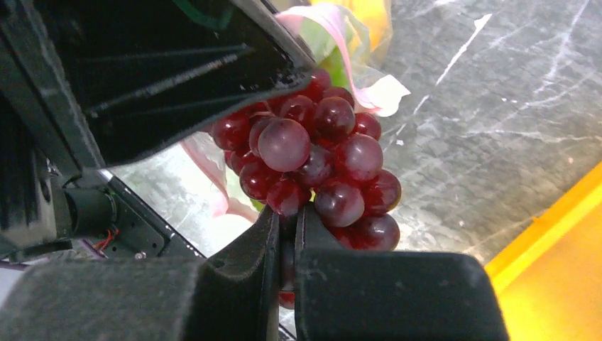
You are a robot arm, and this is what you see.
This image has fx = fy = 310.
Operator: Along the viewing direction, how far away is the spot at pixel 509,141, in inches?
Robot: Depth: 13.2 inches.
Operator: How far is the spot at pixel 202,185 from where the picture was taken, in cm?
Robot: About 38.6 centimeters.
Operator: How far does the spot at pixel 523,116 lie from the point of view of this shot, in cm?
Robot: It's about 33.5 centimeters away.
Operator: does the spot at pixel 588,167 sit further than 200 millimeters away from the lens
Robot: Yes.
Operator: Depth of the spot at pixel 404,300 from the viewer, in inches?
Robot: Estimated at 1.2 inches.
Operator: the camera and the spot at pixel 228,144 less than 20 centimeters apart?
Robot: Yes.
